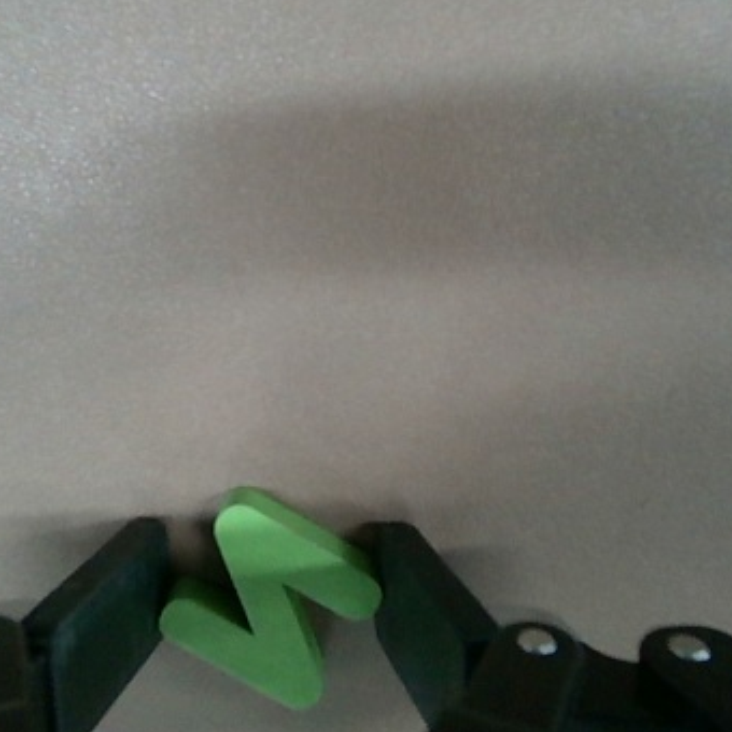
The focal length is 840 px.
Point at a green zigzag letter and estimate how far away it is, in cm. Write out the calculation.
Location: (285, 558)
Edge pixels: (231, 674), (318, 525)
Size in the image = √((318 - 231)² + (674 - 525)²) = 173 px
True size ≈ 3.1 cm
Depth = focal length · true size / size in the image = 840 · 3.1 / 173 = 15.1 cm
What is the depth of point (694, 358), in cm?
14.4
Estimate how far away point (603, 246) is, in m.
0.141
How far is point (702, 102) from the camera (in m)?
0.137
